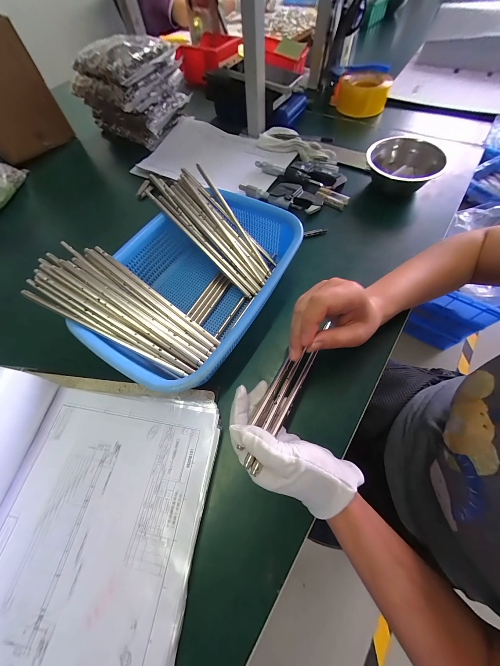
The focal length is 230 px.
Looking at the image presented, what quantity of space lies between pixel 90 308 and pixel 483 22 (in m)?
1.012

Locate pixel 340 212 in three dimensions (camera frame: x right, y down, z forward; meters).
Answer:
(0.163, -0.217, 0.419)

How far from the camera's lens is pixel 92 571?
217mm

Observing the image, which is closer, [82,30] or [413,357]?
[82,30]

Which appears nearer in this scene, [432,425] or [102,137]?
[432,425]

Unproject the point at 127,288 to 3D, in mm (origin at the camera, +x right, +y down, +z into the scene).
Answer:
(-155, -56, 295)

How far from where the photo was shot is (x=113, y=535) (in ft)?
0.747

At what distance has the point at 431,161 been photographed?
1.295ft

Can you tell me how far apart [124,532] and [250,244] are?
36.9cm

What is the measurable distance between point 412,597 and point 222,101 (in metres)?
0.824

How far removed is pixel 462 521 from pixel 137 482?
0.982 feet

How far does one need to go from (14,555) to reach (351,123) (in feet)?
2.909

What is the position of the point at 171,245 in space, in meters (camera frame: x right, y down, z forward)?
(-0.126, -0.140, 0.373)

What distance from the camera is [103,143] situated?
23.95 inches

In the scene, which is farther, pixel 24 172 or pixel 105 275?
pixel 24 172

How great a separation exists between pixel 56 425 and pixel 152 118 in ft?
2.005

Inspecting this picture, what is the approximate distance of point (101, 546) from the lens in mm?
225

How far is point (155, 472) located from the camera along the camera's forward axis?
25.1 cm

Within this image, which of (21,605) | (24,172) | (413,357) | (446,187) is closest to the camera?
(21,605)

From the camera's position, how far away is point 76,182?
0.660 m

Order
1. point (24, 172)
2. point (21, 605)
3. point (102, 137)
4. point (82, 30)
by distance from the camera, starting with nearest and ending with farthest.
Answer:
point (21, 605) → point (24, 172) → point (102, 137) → point (82, 30)

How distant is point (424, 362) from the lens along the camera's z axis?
100.7cm

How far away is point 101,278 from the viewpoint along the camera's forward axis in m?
0.287
